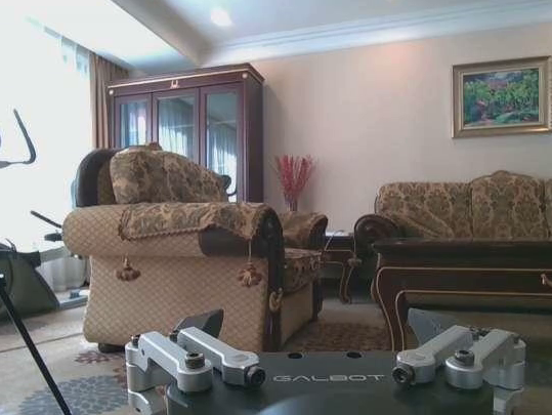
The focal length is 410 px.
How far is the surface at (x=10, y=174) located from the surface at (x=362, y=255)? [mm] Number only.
2766
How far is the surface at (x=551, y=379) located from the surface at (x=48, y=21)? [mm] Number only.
4201
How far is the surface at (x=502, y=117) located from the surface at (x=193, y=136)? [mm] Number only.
2741
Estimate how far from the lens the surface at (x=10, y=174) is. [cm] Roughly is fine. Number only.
322
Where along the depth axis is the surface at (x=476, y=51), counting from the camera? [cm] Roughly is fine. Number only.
346
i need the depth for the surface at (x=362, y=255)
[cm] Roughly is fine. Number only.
288
